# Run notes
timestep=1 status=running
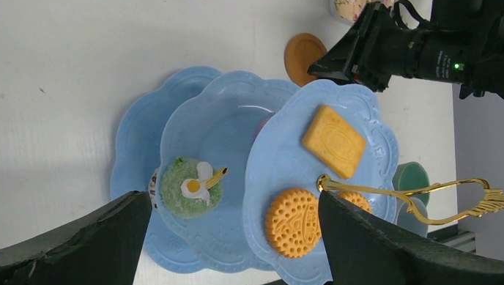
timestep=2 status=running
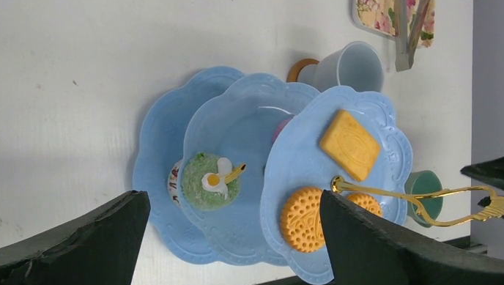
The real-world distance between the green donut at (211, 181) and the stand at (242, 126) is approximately 83 mm.
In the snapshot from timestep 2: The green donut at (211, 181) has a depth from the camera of 278 mm.
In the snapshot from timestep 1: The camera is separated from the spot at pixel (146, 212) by 146 mm.
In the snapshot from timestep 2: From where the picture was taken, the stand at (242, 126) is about 337 mm away.
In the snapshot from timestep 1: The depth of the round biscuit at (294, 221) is 219 mm.
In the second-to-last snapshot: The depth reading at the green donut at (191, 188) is 261 mm.
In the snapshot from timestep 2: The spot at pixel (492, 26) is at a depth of 754 mm.
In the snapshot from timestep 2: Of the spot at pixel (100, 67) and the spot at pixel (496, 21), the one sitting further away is the spot at pixel (496, 21).
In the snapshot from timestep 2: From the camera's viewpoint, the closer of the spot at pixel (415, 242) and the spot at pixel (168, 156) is the spot at pixel (415, 242).
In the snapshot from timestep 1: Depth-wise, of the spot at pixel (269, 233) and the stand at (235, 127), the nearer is the spot at pixel (269, 233).
